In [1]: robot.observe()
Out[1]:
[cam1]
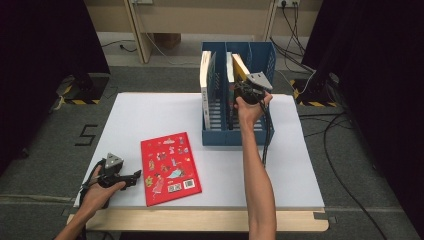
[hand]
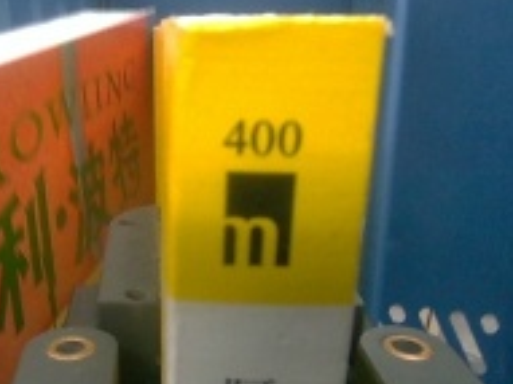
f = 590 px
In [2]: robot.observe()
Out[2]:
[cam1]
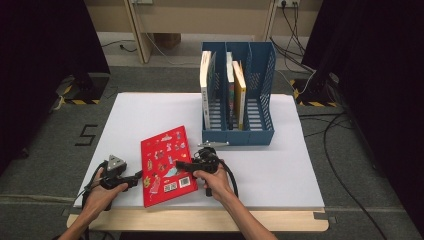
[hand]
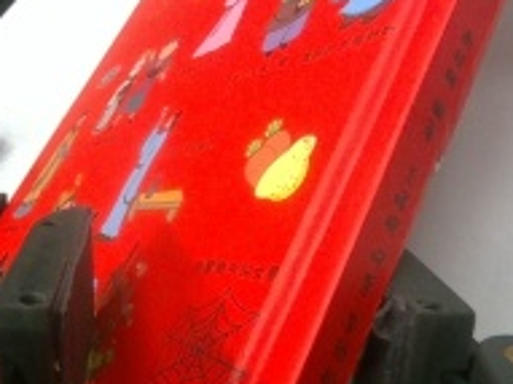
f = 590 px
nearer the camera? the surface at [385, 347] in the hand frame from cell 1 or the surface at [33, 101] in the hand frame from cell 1 the surface at [385, 347] in the hand frame from cell 1
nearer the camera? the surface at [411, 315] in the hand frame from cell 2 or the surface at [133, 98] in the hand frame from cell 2 the surface at [411, 315] in the hand frame from cell 2
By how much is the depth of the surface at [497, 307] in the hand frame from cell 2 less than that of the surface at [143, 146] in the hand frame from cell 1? 47mm
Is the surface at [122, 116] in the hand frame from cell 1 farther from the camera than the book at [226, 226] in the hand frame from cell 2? yes
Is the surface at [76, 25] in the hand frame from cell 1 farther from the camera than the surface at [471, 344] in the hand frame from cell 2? yes
